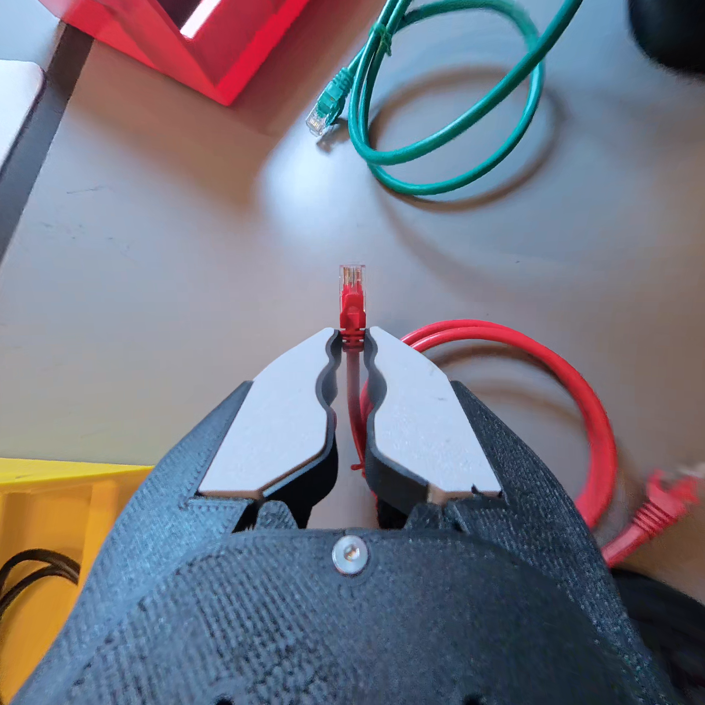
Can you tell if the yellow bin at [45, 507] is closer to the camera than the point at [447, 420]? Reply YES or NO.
NO.
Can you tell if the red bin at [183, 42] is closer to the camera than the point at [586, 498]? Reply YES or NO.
NO.
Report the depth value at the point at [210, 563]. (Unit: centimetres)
~4.9 cm.
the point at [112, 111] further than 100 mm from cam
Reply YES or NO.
YES.
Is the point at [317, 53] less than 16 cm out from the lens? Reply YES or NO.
NO.
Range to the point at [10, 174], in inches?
~10.7 in.
